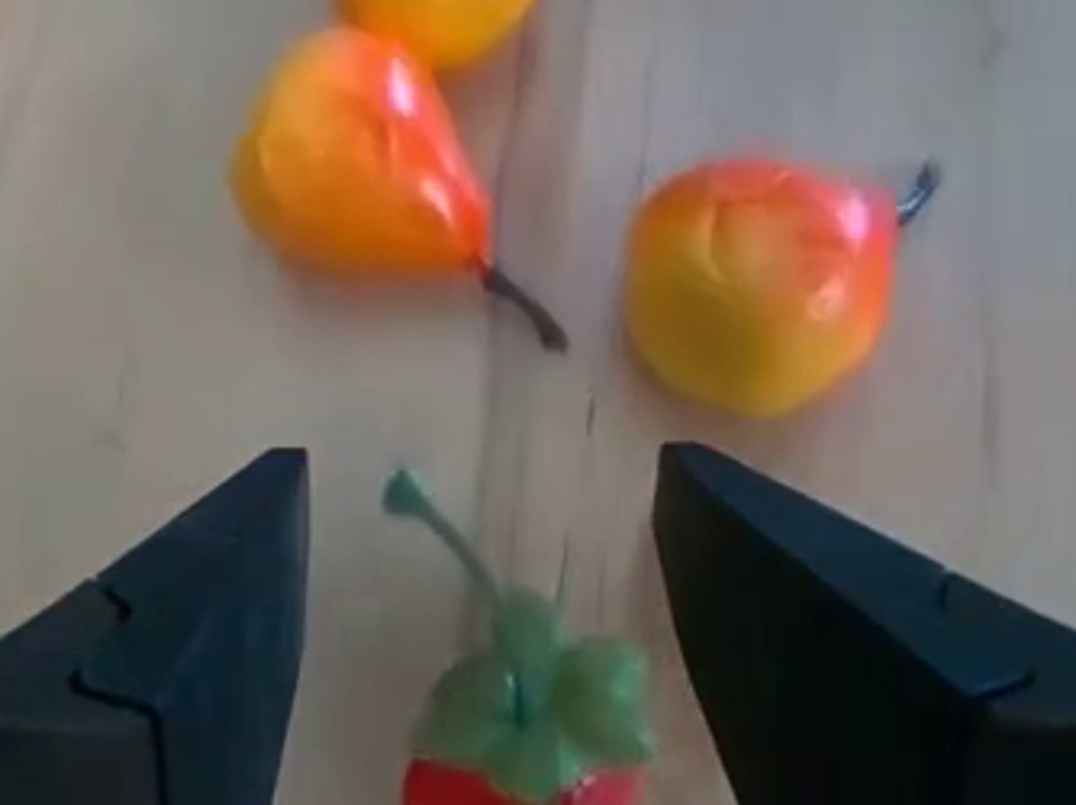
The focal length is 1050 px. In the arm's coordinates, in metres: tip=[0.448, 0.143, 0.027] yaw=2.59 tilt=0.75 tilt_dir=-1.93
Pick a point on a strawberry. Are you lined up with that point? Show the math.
Strawberry: pixel (517, 761)
Going straight down, the gripper lands at: (519, 525)
Error right in the picture ≈ 0.001 m
Error up in the picture ≈ -0.028 m
Picture right, in the arm's axes = (cos(yaw), sin(yaw)) = (cos(2.59), sin(2.59)) = (-0.852, 0.524)
Picture up, in the arm's axes = (-sin(yaw), cos(yaw)) = (-0.524, -0.852)
Move = error right * picture right + error up * picture up = 0.001 * (-0.852, 0.524) + (-0.028) * (-0.524, -0.852) = (0.014, 0.024) m
Goal = tip + move = (0.448, 0.143) + (0.014, 0.024) = (0.462, 0.167) m
Length of the move = sqrt(0.014^2 + 0.024^2) = 0.028 m
Lined up (within 0.02 m)? 0.028 >= 0.02, so no
